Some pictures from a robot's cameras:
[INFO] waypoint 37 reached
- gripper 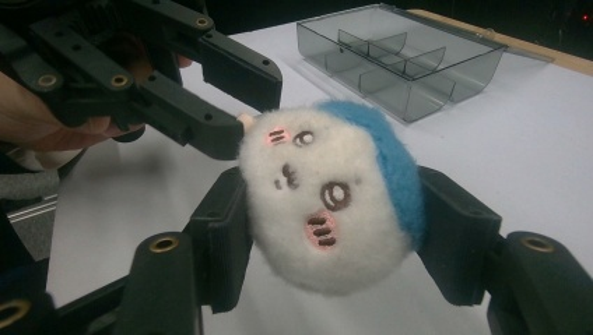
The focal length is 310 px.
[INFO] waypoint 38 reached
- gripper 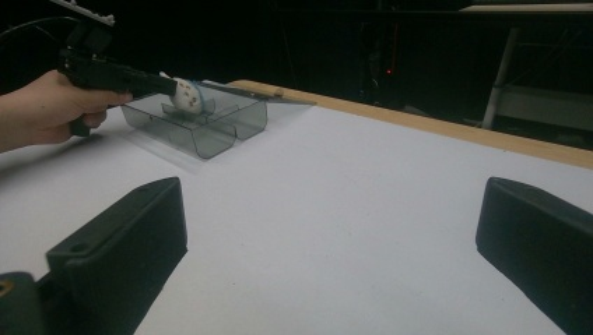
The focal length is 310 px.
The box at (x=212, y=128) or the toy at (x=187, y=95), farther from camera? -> The toy
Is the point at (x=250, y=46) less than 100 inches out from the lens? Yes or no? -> Yes
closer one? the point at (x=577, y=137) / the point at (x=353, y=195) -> The point at (x=353, y=195)
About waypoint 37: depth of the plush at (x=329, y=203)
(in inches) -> Approximately 2.9 inches
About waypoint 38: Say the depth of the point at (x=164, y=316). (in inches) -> Approximately 7.7 inches
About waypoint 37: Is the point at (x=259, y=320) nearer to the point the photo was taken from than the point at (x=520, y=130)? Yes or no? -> Yes
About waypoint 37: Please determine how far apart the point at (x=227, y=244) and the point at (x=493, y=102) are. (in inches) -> Approximately 12.7 inches
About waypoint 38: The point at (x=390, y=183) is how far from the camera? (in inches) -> Approximately 12.3 inches
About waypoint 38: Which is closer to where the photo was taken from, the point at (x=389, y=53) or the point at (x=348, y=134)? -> The point at (x=348, y=134)
